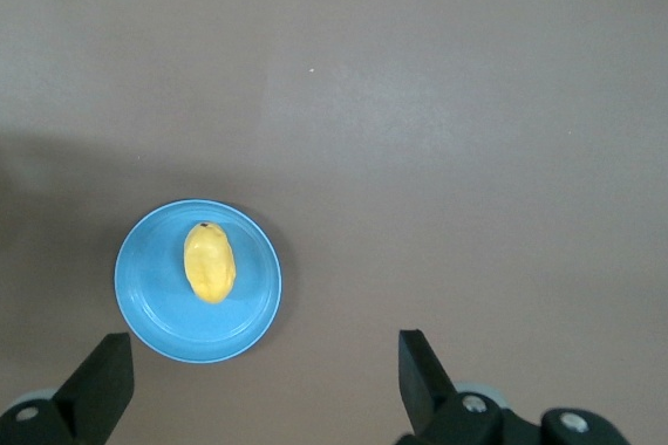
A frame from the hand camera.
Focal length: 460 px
Need the potato's length. Answer in centimeters. Format: JSON
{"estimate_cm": 8.9}
I'm about to grab the potato. How wide is it, in centimeters? Format: JSON
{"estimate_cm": 5.5}
Depth of the potato from the viewer, in centimeters? Format: JSON
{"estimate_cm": 48.5}
